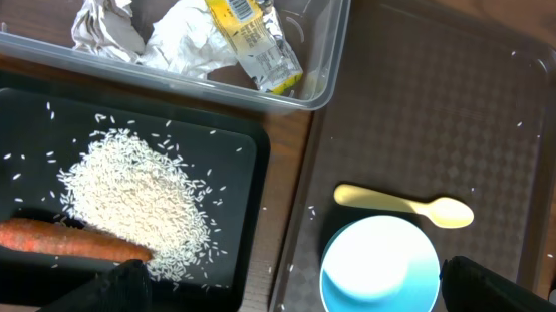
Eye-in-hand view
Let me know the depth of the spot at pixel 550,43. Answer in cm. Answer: 39.2
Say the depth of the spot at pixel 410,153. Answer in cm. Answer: 36.0
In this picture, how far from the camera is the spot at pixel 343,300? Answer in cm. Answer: 33.5
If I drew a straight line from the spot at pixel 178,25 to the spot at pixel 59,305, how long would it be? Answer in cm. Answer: 29.3
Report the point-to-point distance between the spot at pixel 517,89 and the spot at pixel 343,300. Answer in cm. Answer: 32.5
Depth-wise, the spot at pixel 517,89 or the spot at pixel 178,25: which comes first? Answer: spot at pixel 178,25
